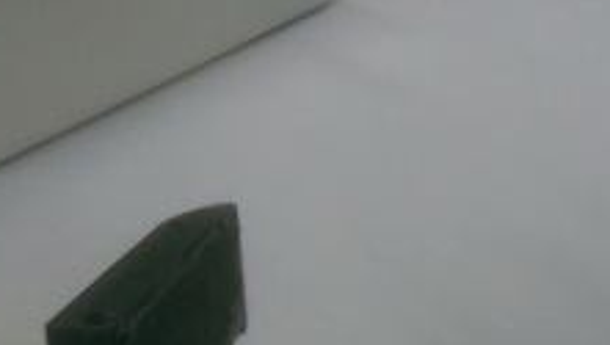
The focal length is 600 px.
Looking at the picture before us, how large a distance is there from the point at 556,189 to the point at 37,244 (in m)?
0.245

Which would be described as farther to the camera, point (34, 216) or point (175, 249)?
point (34, 216)

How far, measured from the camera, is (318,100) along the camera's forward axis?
0.347m

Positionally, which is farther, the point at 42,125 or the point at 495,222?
the point at 42,125

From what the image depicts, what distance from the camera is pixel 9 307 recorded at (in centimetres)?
28.2

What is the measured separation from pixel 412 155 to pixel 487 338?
0.358 feet

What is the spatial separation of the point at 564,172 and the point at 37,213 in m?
0.260

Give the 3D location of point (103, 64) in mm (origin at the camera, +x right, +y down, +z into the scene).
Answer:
(-109, -59, 360)

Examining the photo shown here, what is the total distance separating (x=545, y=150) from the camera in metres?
0.281

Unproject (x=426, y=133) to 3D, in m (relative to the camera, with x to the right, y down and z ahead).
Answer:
(0.064, -0.020, 0.308)

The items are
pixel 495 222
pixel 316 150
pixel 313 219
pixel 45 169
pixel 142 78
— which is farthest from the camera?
pixel 142 78

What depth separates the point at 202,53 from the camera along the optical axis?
1.279 ft

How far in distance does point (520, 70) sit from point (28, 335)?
275 millimetres

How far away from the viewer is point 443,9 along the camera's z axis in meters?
0.397

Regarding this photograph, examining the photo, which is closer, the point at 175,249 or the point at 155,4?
the point at 175,249

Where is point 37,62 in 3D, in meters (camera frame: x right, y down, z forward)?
(-0.136, -0.057, 0.341)

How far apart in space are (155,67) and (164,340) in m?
0.321

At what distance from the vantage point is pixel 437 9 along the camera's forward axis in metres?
0.398

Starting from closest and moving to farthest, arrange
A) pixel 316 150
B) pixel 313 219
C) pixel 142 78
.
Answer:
pixel 313 219
pixel 316 150
pixel 142 78

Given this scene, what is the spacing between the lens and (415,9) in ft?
1.324

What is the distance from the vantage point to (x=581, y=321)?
21.0 centimetres

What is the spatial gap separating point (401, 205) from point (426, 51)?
0.130 metres

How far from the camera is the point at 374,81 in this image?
1.148 feet
